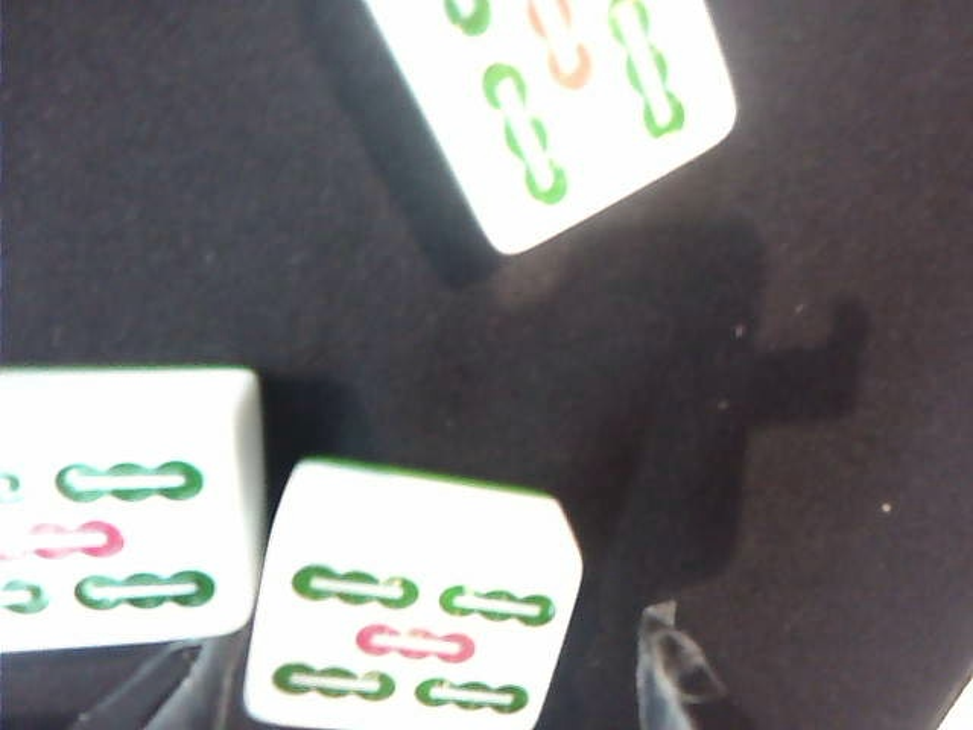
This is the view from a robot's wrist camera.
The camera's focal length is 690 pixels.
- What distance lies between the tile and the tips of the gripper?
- about 9 mm
